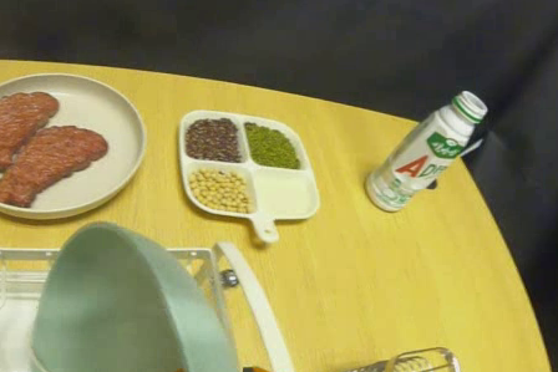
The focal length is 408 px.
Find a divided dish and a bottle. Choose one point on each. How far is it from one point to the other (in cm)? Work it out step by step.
Divided dish: at (248, 168), depth ≈ 44.5 cm
Bottle: at (425, 155), depth ≈ 41.9 cm
Difference in the image plane ≈ 20.1 cm
Depth difference = 44.5 - 41.9 = 2.6 cm
Distance = √(difference in the image plane² + depth difference²) = √(20.1² + 2.6²) = 20.3 cm
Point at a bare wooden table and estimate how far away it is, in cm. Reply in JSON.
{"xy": [366, 286], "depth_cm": 42.0}
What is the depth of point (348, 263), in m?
0.43
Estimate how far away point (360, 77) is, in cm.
69.9
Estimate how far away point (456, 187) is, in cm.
61.0
